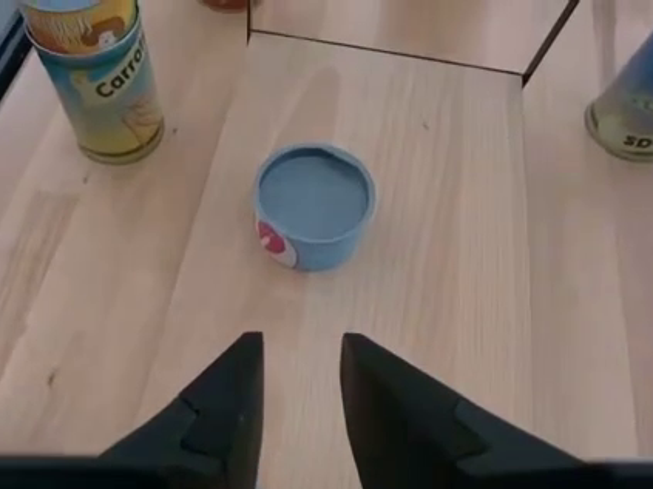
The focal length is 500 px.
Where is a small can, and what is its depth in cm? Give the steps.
Position in the image: (76, 25)
Opposite edges: (28, 27), (128, 27)
Size in the image = 128 - 28 = 100 px
Real size ≈ 5.3 cm
Depth = focal length × real size / size in the image = 500 × 5.3 / 100 = 26.5 cm
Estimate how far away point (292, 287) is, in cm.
28.0
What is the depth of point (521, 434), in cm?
6.4
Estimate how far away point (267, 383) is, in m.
0.26
